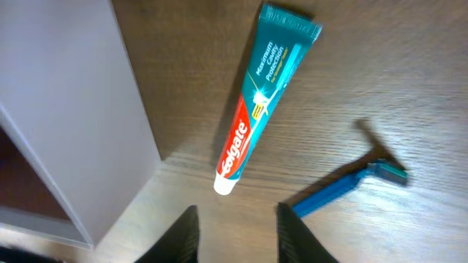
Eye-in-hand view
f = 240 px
Query: How should I move — left/right, up/down — so the gripper aims at the container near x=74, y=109, in cm? No need to be exact.
Result: 9 centimetres left, 3 centimetres up
Query: Is the gripper's aim off the toothpaste by no more than 4 centimetres?
Result: Yes
Query: What is the Euclidean distance from the gripper fingertips to the razor, in cm? No need to be exact.
Result: 12 centimetres
